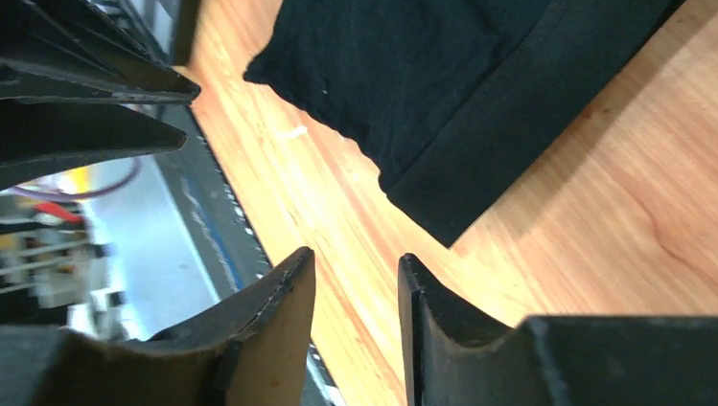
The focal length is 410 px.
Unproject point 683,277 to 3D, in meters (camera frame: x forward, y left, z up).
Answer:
(0.146, -0.119, -0.027)

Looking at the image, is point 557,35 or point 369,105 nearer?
point 557,35

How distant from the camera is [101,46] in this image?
8.09 inches

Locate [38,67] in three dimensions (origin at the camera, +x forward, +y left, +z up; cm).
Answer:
(17.2, 13.1, 5.6)

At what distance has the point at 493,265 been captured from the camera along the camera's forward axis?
20.3 centimetres

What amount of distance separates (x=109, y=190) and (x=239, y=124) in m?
0.479

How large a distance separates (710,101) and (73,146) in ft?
0.893

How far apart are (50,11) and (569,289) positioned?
0.271 metres

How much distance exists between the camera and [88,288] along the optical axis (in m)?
0.893

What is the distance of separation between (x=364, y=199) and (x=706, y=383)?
0.235 m

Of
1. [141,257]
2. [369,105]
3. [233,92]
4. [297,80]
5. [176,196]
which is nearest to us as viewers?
[369,105]

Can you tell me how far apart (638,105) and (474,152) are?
0.201 feet

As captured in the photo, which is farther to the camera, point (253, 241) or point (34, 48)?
point (253, 241)

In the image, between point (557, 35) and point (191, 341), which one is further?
point (557, 35)

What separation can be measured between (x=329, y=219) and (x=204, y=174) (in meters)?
0.203

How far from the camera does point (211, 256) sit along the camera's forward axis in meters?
0.446

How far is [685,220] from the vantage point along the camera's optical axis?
5.61 inches

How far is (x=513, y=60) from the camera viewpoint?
169 mm

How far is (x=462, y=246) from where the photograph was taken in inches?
8.44

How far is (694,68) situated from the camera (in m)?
0.135

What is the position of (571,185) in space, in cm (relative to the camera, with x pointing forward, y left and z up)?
(16.9, -8.9, 0.7)

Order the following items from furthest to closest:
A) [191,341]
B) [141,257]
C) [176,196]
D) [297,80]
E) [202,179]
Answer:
[141,257]
[176,196]
[202,179]
[297,80]
[191,341]

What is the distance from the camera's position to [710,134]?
0.134 metres
